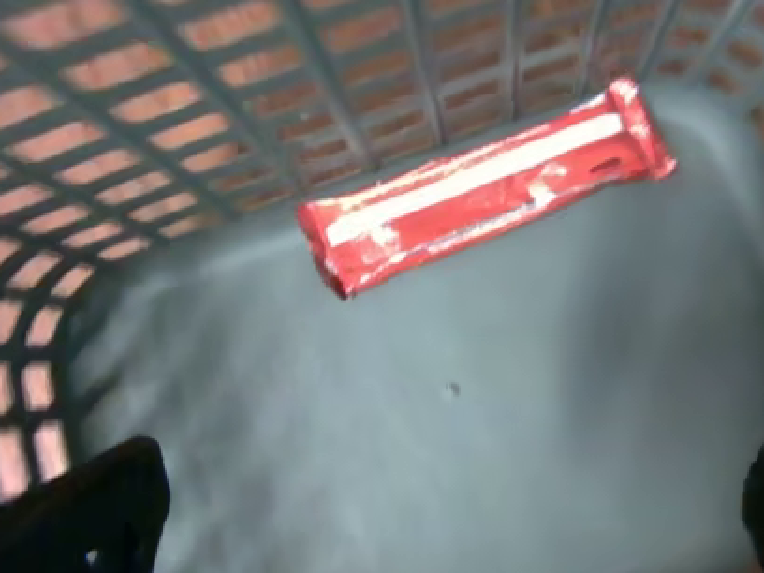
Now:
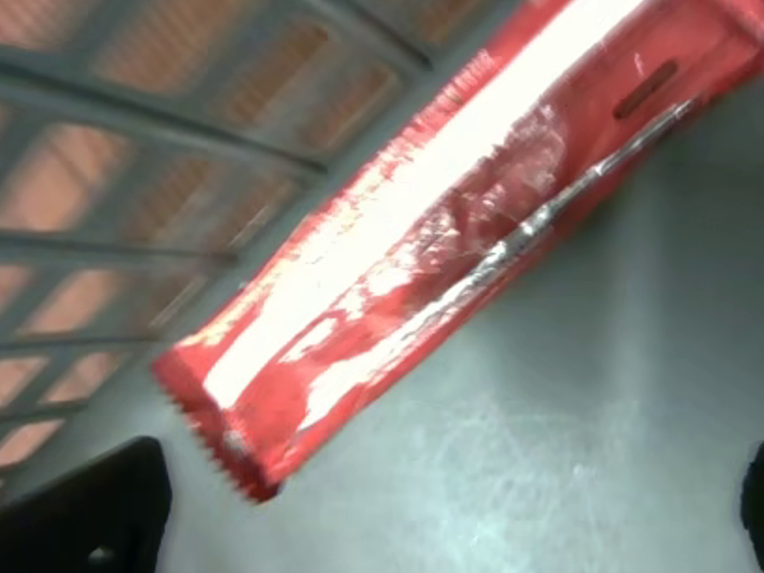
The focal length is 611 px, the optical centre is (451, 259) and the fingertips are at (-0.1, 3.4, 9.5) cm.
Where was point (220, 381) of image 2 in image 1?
[336, 230]
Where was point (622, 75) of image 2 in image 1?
[597, 155]
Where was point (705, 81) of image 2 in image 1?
[626, 170]
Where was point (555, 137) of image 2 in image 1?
[564, 169]
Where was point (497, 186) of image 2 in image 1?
[534, 179]
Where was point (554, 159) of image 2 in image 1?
[561, 177]
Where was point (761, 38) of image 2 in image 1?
[648, 164]
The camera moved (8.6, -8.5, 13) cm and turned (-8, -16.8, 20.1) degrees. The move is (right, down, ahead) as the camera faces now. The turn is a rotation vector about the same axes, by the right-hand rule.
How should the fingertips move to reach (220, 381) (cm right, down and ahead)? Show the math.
In image 1: (336, 230)
Lens distortion: small
Without the rotation = (336, 230) rotated by (8, 16.8, -20.1) degrees = (495, 156)
Shift in x = 495 - 220 = 275 px
Pixels from centre = 495 - 451 = 44 px
Depth = (focal length * move right - pixels from centre * move ahead) / shift = (611 * 8.6 - 44 * 13) / 275 = (5254.6 - 572) / 275 = 4682.6 / 275 = 17.0 cm
Right of the camera = (x - centre x) * depth / focal length = (220 - 451) * 17.0 / 611 = -6.4 cm
Down from the camera = (y - centre y) * depth / focal length = (381 - 259) * 17.0 / 611 = 3.4 cm
From the fingertips = (right, down, depth) - fingertips = (-6.4, 3.4, 17.0) - (-0.1, 3.4, 9.5) = (-6.3, 0.0, 7.5) cm
Would the fingertips close on that exact spot? no
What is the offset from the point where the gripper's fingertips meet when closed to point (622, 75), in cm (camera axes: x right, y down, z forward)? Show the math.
In image 1: (597, 155)
Lens distortion: small
Without the rotation = (597, 155) rotated by (8, 16.8, -20.1) degrees = (743, -38)
Shift in x = 743 - 622 = 121 px
Pixels from centre = 743 - 451 = 292 px
Depth = (focal length * move right - pixels from centre * move ahead) / shift = (611 * 8.6 - 292 * 13) / 121 = (5254.6 - 3796) / 121 = 1458.6 / 121 = 12.1 cm
Right of the camera = (x - centre x) * depth / focal length = (622 - 451) * 12.1 / 611 = 3.4 cm
Down from the camera = (y - centre y) * depth / focal length = (75 - 259) * 12.1 / 611 = -3.6 cm
From the fingertips = (right, down, depth) - fingertips = (3.4, -3.6, 12.1) - (-0.1, 3.4, 9.5) = (3.5, -7.0, 2.6) cm
Would the fingertips close on that exact spot? no
